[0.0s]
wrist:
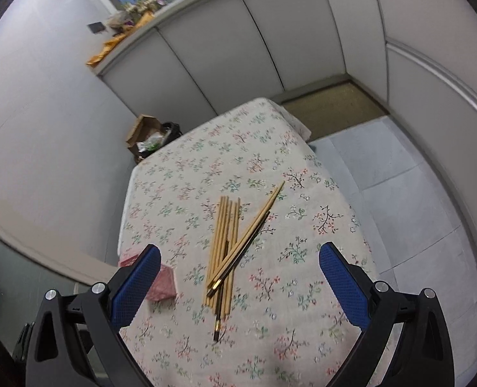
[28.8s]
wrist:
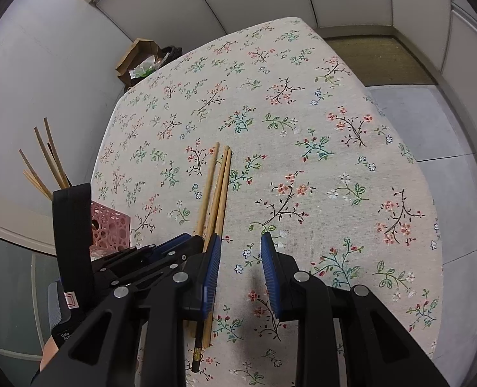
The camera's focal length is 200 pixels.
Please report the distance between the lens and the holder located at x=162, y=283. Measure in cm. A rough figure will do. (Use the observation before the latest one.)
35

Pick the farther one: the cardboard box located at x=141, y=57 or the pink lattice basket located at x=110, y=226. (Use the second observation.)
cardboard box

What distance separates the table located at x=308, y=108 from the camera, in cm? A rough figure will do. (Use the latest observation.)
22

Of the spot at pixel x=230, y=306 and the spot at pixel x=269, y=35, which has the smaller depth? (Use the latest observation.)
spot at pixel x=230, y=306

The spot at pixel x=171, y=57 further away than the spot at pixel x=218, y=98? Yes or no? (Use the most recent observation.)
yes

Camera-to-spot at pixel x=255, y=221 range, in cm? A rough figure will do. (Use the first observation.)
37

